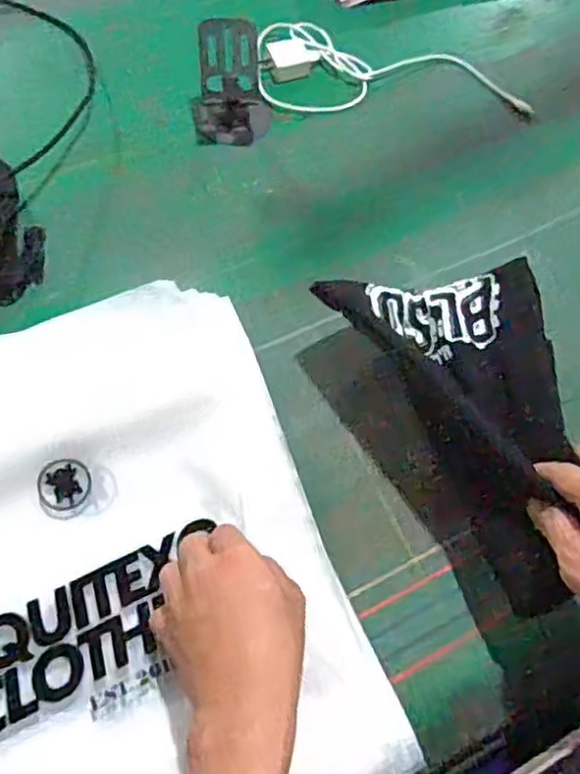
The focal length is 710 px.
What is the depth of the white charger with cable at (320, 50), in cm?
80.2
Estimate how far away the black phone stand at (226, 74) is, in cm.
74.0
